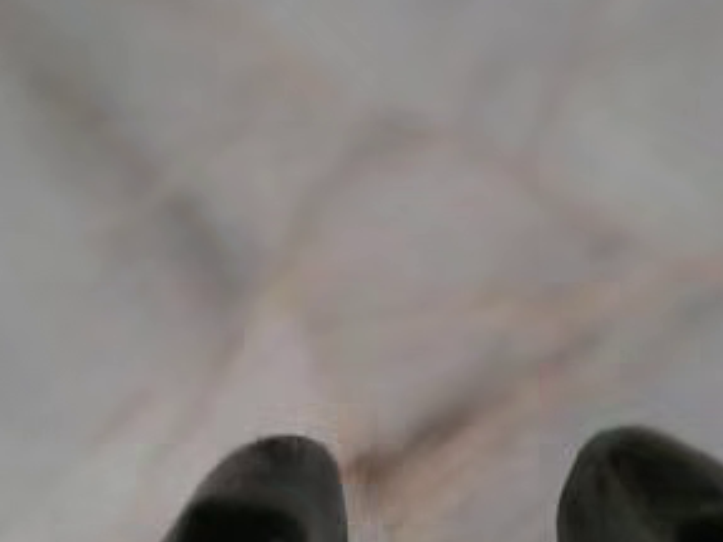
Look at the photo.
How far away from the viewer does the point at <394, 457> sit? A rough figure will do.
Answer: The point at <394, 457> sits about 67 cm away.
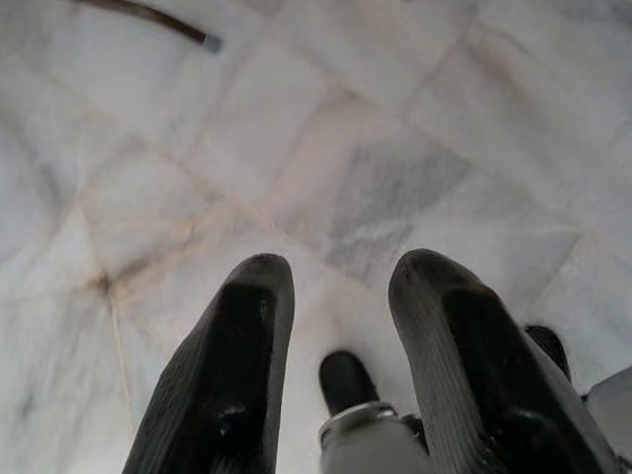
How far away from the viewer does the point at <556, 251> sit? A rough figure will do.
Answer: The point at <556, 251> sits about 67 cm away.
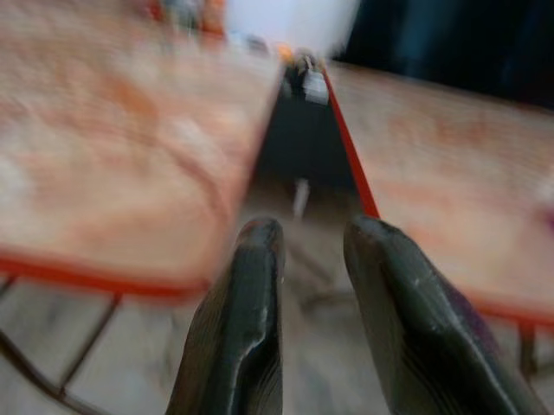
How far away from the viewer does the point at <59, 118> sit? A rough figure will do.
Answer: The point at <59, 118> sits about 29 cm away.
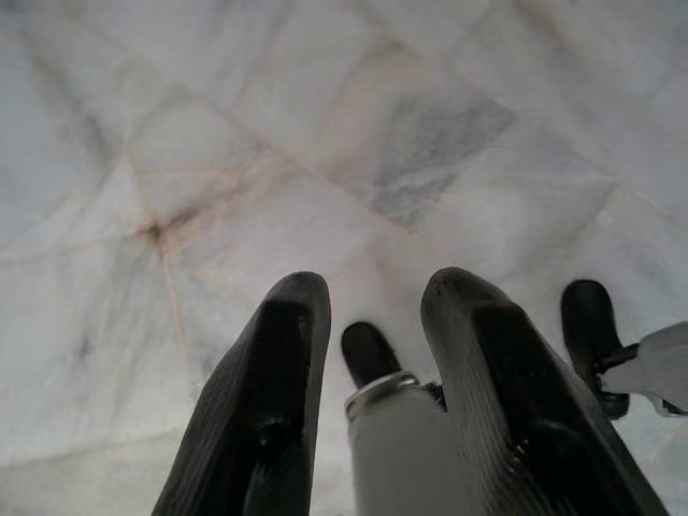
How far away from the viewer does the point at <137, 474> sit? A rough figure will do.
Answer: The point at <137, 474> sits about 68 cm away.
